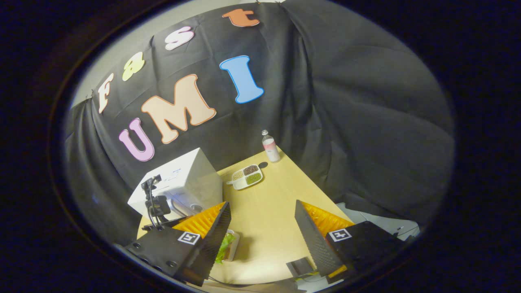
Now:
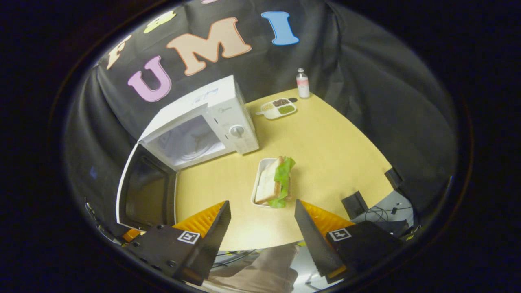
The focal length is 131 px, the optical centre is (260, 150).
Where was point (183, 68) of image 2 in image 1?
[159, 136]
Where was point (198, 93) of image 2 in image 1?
[169, 167]
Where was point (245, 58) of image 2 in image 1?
[213, 123]
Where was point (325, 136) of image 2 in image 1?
[286, 208]
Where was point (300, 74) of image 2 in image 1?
[265, 137]
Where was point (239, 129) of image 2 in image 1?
[197, 206]
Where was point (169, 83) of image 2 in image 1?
[152, 147]
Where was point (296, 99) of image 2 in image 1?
[267, 163]
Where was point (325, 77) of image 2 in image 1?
[301, 127]
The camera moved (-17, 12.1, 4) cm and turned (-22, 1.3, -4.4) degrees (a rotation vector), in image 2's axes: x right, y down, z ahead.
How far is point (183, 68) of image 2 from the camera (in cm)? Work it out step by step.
Match in image 1: (159, 136)
Lens distortion: too large to triangulate
Depth ~ 43.7 cm
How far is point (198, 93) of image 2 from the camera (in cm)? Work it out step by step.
Match in image 1: (169, 167)
Lens distortion: too large to triangulate
Depth ~ 41.1 cm
